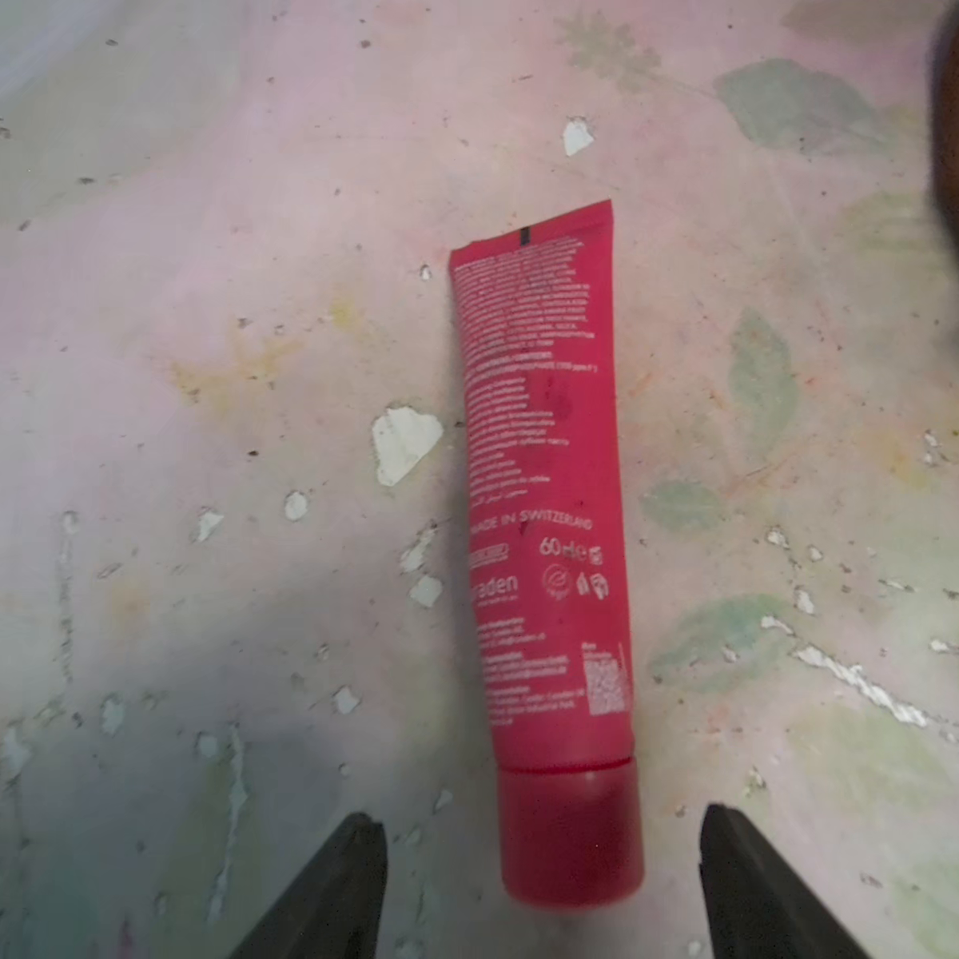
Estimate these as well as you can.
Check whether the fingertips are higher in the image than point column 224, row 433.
No
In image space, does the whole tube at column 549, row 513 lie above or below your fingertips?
Above
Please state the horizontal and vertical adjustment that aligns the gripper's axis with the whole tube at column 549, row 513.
0.001 meters to the right / 0.037 meters up
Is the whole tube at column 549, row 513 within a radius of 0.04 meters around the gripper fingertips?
No
